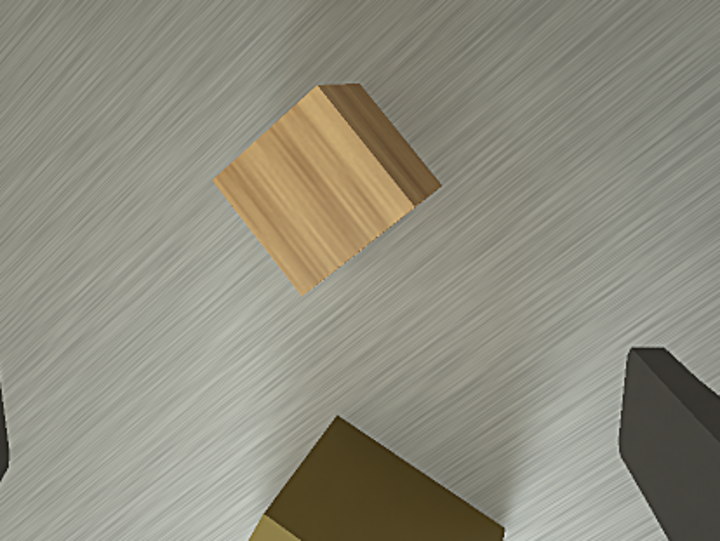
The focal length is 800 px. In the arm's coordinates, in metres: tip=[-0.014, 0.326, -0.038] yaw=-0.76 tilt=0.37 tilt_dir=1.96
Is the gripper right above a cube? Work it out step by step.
Cube: pixel (326, 181)
Spot straight below the gripper: (408, 292)
Offset right in the image ≈ -0.009 m
Offset up in the image ≈ 0.026 m
Image right, in the arm's axes = (cos(yaw), sin(yaw)) = (cos(-0.76), sin(-0.76)) = (0.725, -0.689)
Image up, in the arm's axes = (-sin(yaw), cos(yaw)) = (0.689, 0.725)
Move = offset right × image right + offset up × image up = -0.009 × (0.725, -0.689) + 0.026 × (0.689, 0.725) = (0.011, 0.025) m
New position = tip + move = (-0.014, 0.326) + (0.011, 0.025) = (-0.003, 0.351) m
Length of the move = √(0.011² + 0.025²) = 0.027 m
Lined up (within 0.02 m)? 0.027 ≥ 0.02, so no
